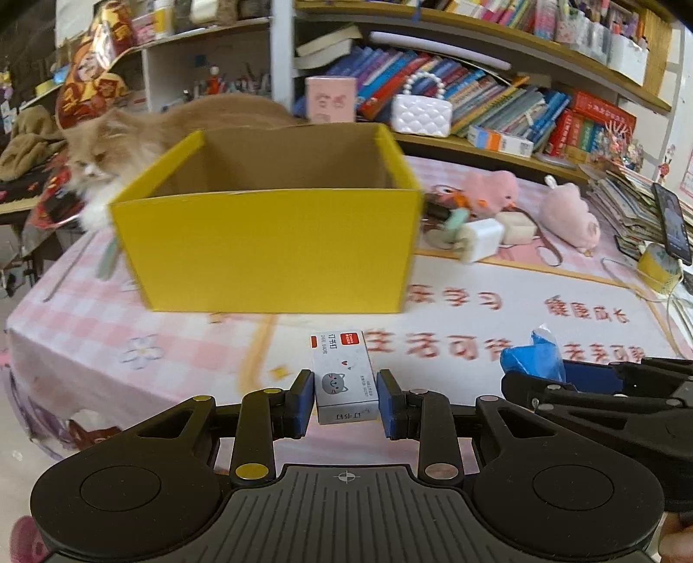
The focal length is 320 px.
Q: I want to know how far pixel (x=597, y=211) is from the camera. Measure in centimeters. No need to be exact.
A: About 54 centimeters.
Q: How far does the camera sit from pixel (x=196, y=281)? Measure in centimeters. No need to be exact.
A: About 25 centimeters.
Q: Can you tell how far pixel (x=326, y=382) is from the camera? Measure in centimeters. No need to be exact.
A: About 15 centimeters.
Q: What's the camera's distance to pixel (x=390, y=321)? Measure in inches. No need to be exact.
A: About 11 inches.
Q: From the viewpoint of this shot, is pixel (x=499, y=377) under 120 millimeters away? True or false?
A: False.
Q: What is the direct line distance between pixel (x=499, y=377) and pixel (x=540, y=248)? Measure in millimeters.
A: About 248 millimeters.
